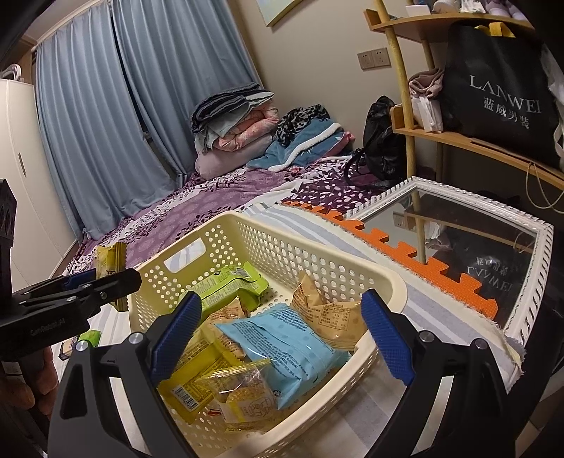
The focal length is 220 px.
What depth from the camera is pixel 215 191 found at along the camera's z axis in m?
1.131

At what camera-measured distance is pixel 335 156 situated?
1.089m

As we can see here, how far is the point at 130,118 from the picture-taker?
107.3 centimetres

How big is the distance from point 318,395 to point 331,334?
87 millimetres

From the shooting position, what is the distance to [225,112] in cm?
112.7

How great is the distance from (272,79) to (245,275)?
1.631 metres

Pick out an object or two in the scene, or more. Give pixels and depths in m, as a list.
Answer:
- tan packet [328, 310]: 0.177 m
- green packet [229, 285]: 0.277 m
- blue packet [282, 345]: 0.150 m
- basket [316, 247]: 0.189 m

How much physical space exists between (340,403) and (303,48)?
57.77 inches

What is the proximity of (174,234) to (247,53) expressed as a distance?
4.951 ft

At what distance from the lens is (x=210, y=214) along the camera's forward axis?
895 mm

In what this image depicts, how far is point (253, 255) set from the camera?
322 mm

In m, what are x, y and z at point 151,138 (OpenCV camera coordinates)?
(-0.921, -0.668, 1.234)

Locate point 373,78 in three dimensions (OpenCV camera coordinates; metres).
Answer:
(0.404, -0.676, 0.708)

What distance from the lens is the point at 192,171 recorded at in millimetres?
1505

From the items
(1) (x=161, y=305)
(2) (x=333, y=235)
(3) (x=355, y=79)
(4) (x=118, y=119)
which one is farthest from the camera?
(4) (x=118, y=119)

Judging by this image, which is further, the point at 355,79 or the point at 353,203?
the point at 355,79

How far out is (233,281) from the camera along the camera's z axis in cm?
28.0

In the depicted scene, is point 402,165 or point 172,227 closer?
point 402,165
